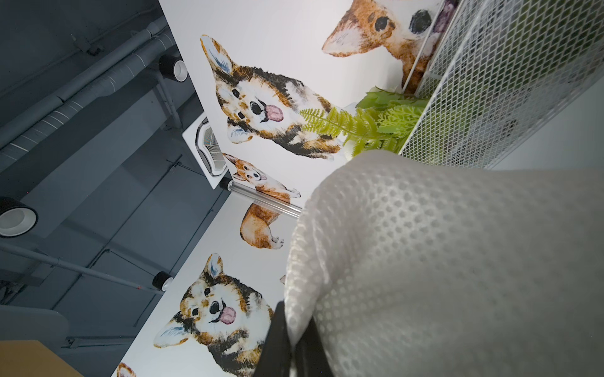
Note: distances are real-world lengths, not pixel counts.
- Measure the straight-line distance from the spot at pixel column 227, row 85 to the spot at pixel column 414, row 115.
- 430 mm
- Distance between the spot at pixel column 267, row 196 and the spot at pixel column 53, row 121 please
- 1479 mm
- Using depth, how far is the spot at pixel column 290, row 164 from the spot at pixel column 239, row 357?
- 557 mm
- How far away from the viewer does the spot at pixel column 267, row 196 sit?
- 864 mm
- What's farther from the viewpoint: the spot at pixel column 353, row 139 or the spot at pixel column 239, row 357?
- the spot at pixel column 239, row 357
- Which is at a greater distance from the camera, the spot at pixel column 53, row 121 or the spot at pixel column 414, row 115?
- the spot at pixel column 53, row 121
- What's the distance to the spot at pixel column 227, row 85 from the camera position?
- 510 mm
- Distance of the spot at pixel column 290, row 164 from the lens?
- 653 mm
